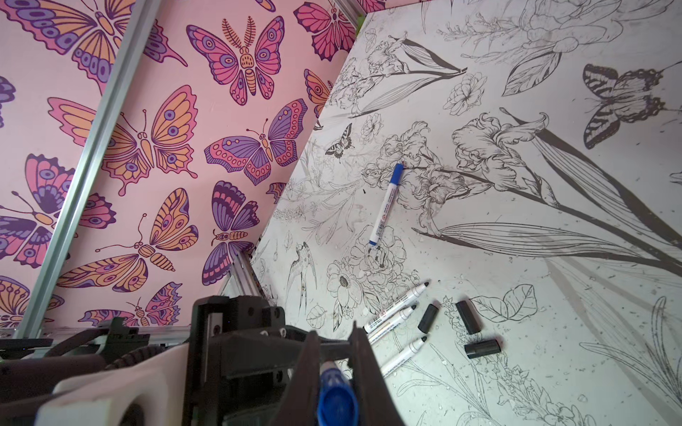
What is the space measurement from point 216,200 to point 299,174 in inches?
9.41

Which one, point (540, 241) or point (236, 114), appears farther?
point (236, 114)

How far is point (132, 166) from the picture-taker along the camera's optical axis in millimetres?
531

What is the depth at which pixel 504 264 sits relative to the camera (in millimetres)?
282

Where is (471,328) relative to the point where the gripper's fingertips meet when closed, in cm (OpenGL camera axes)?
(16.0, -8.2, -18.4)

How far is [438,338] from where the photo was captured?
1.017ft

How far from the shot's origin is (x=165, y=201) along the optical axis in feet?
1.944

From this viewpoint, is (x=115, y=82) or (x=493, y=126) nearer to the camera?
(x=493, y=126)

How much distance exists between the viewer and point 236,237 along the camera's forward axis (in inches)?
28.96

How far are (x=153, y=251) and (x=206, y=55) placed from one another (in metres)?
0.472

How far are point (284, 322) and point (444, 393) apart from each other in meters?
0.234

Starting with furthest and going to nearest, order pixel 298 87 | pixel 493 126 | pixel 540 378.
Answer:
pixel 298 87
pixel 493 126
pixel 540 378

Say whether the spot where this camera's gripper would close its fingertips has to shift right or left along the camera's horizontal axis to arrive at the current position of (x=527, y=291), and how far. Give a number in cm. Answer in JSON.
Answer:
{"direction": "right", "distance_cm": 21.2}

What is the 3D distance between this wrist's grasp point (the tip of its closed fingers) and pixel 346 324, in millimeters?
348

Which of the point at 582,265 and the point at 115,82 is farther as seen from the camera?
the point at 115,82

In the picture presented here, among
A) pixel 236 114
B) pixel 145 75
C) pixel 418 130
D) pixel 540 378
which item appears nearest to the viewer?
pixel 540 378

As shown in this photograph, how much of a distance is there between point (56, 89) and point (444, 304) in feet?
2.388

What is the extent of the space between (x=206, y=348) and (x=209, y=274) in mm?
681

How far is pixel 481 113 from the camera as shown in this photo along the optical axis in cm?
34.5

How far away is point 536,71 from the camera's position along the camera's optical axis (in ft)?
1.016

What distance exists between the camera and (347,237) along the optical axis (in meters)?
0.463

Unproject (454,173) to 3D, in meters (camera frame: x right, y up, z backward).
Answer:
(0.175, 0.047, -0.350)

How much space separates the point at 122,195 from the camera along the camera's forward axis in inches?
21.37

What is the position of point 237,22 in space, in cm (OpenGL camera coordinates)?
(-21.4, 38.2, -52.9)

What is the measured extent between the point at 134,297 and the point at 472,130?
866 mm

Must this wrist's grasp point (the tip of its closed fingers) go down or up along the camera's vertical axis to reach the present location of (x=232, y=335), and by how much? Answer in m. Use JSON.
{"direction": "down", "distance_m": 0.019}

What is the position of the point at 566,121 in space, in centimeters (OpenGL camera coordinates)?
(26.7, 9.2, -27.6)
